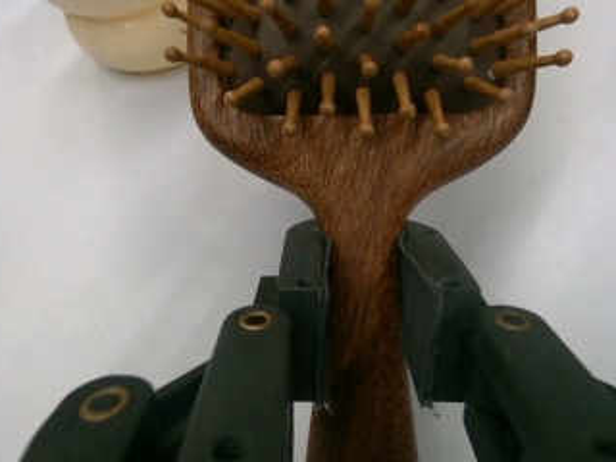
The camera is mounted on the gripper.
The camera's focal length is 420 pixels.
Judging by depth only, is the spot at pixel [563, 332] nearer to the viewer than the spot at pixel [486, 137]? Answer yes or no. no
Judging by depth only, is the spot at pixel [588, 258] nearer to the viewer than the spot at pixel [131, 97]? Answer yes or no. yes
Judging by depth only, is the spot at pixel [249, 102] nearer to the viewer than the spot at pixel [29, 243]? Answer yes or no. yes
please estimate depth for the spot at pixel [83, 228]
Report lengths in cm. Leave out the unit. 18.5
